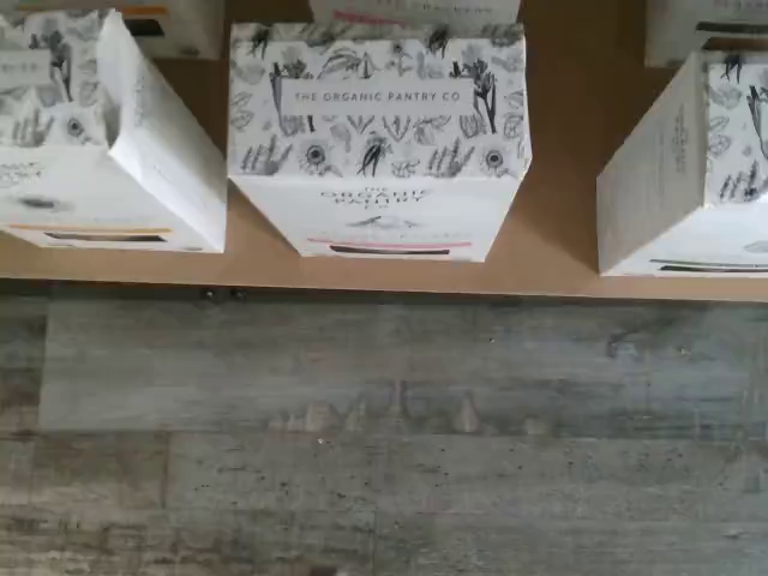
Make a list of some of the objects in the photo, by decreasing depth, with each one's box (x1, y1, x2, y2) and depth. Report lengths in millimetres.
white patterned box: [0, 0, 224, 59], 454 mm
white patterned box: [598, 53, 768, 277], 298 mm
white patterned box: [0, 12, 227, 252], 295 mm
white patterned box: [229, 24, 532, 262], 288 mm

